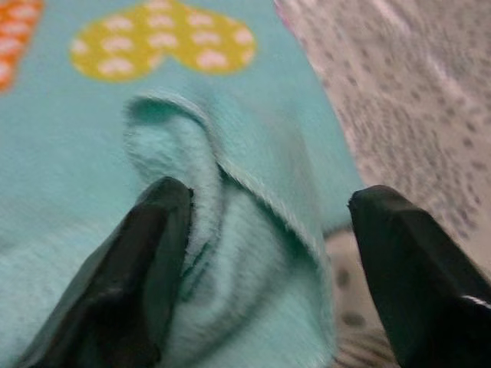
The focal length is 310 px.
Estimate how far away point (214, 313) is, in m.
0.082
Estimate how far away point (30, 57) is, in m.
0.191
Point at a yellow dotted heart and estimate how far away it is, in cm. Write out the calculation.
Pixel: (165, 45)
Edge pixels: (71, 46), (251, 31)
Size in the image = √((251 − 71)² + (46 − 31)²) = 181 px
Actual size ≈ 12.2 cm
Depth = focal length × actual size ÷ size in the image = 310 × 12.2 ÷ 181 = 20.9 cm
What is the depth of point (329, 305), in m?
0.094
